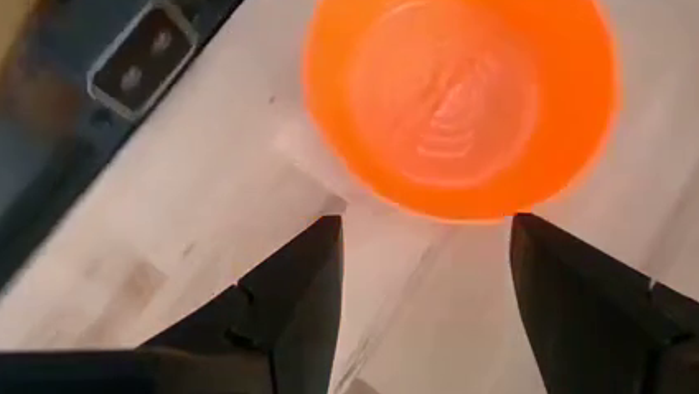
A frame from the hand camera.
**Suppose you drive the end effector forward by 9.1 cm. Would you still come up short of the orange bowl near (462, 76)? Reply YES or NO.**
YES

**Lateral shift needed to align the end effector with the orange bowl near (462, 76)? Give it in cm.**
right: 2.6

